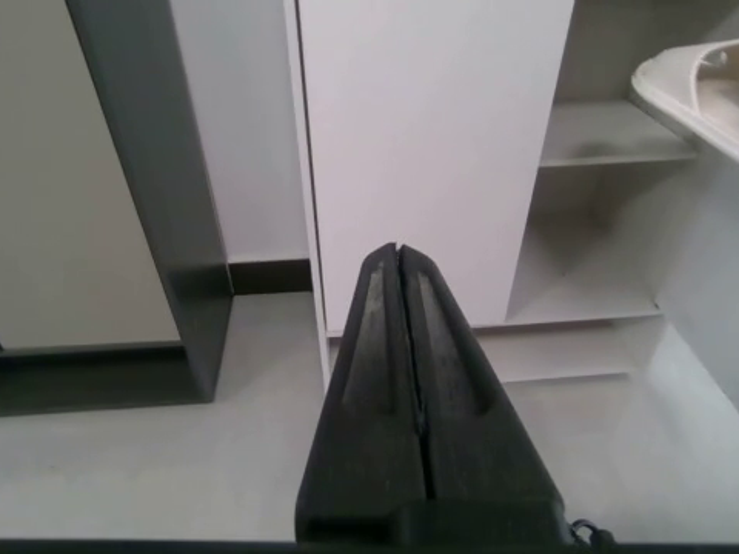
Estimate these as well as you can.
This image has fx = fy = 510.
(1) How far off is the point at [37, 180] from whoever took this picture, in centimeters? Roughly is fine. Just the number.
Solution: 50
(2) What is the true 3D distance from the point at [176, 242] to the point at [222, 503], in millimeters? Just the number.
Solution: 328
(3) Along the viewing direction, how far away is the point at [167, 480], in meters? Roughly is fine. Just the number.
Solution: 0.63
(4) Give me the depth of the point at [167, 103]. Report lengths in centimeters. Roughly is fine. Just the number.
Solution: 61
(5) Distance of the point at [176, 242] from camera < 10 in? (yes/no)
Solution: no
